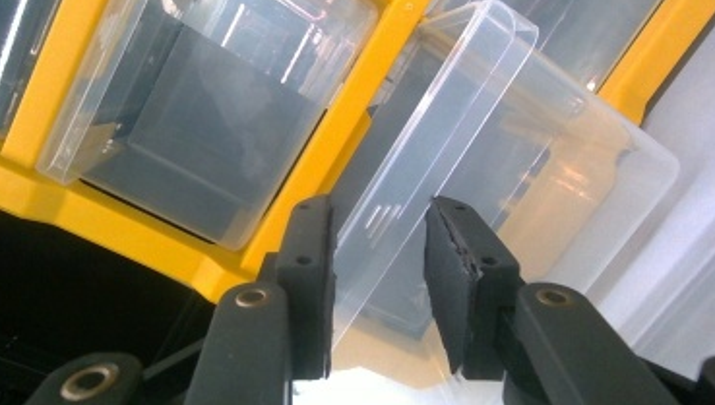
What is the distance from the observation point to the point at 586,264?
127 millimetres

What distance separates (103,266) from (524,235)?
1.182 metres

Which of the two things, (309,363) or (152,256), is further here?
(152,256)

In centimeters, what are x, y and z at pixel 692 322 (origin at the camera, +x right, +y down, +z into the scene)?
(10.3, 3.7, 13.3)

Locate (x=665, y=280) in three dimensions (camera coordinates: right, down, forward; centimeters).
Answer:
(10.4, 2.6, 14.6)

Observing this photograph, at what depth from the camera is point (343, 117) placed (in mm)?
160

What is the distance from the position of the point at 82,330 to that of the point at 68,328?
0.034 metres

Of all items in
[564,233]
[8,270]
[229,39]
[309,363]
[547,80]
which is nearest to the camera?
[309,363]

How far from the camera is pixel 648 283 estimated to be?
150mm

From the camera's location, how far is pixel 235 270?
0.168 meters

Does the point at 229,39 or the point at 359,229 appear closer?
the point at 359,229

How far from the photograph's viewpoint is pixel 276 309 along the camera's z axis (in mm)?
65

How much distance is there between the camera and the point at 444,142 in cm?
9.5

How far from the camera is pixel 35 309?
3.449 feet

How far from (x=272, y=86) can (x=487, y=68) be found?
0.096 meters

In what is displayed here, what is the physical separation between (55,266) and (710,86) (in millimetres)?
1278

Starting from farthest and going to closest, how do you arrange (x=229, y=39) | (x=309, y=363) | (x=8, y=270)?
(x=8, y=270) > (x=229, y=39) > (x=309, y=363)

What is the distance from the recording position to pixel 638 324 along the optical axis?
0.480ft

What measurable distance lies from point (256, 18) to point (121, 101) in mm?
59

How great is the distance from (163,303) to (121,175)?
42.96 inches

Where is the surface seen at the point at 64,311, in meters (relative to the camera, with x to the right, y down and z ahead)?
(-0.773, 0.287, 1.067)

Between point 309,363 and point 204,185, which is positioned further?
point 204,185

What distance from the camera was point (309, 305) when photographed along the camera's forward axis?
73 mm
